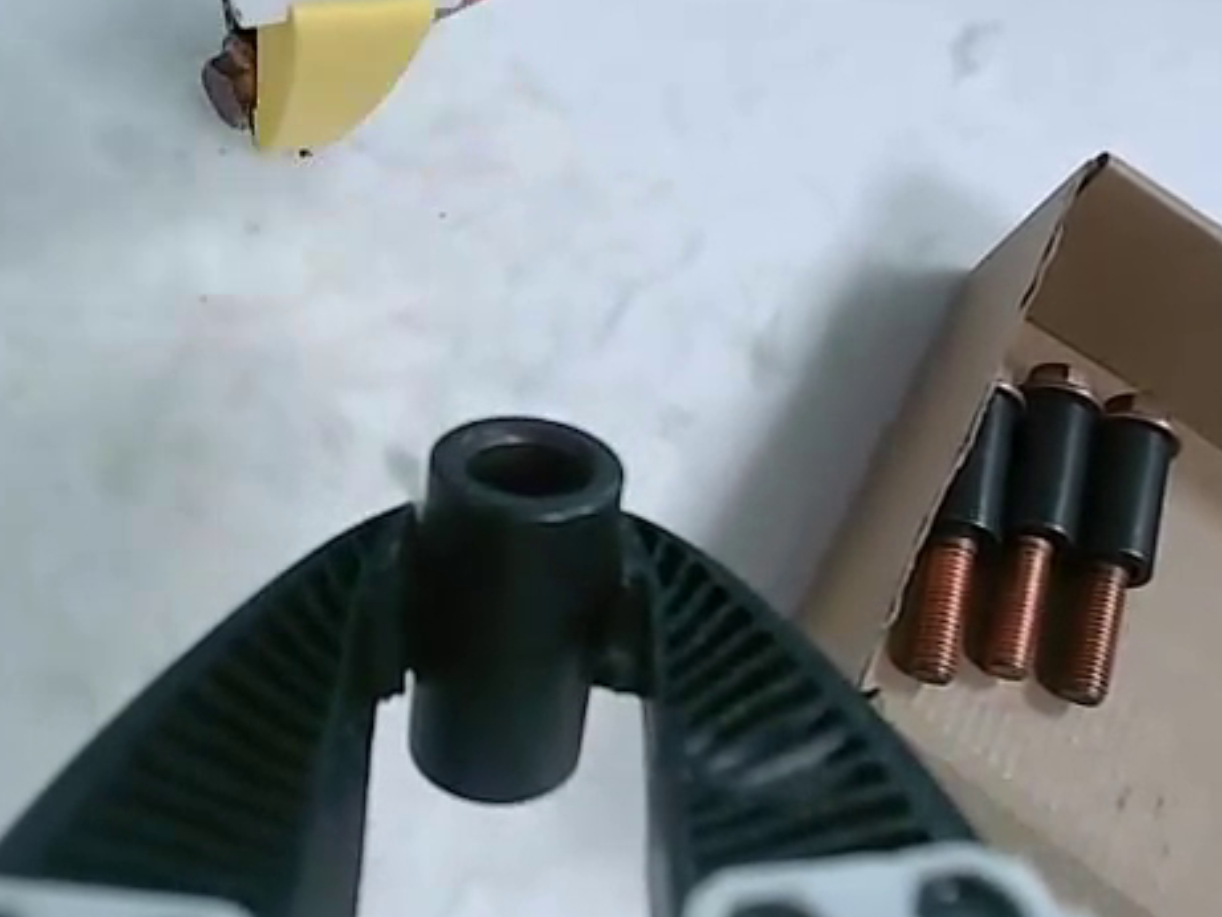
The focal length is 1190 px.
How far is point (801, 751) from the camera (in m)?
0.095
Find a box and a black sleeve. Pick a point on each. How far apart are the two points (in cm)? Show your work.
Box: pixel (1194, 287), depth ~ 26.7 cm
Black sleeve: pixel (510, 597), depth ~ 12.1 cm
Gap across the image ~ 14.9 cm
Depth gap = 26.7 - 12.1 = 14.6 cm
Straight-line distance = sqrt(gap across the image**2 + depth gap**2) = sqrt(14.9**2 + 14.6**2) = 20.9 cm
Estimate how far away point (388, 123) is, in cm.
27.2
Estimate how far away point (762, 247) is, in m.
0.286
